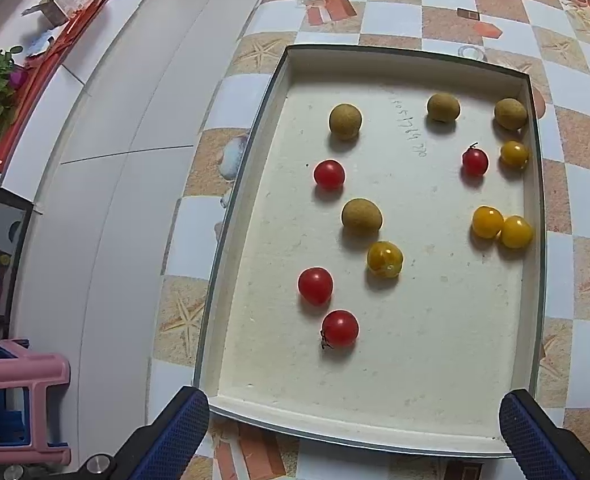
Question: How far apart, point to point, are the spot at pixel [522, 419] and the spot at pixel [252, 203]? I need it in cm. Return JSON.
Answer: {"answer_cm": 22.7}

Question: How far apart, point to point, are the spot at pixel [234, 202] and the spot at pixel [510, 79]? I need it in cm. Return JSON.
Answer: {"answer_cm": 24.4}

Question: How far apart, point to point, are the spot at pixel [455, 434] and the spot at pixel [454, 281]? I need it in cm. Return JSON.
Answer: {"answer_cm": 10.5}

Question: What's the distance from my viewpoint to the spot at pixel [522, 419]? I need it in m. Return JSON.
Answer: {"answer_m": 0.076}

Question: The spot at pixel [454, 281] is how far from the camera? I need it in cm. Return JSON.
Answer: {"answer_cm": 21.6}

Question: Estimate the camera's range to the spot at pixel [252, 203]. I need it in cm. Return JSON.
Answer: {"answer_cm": 26.6}

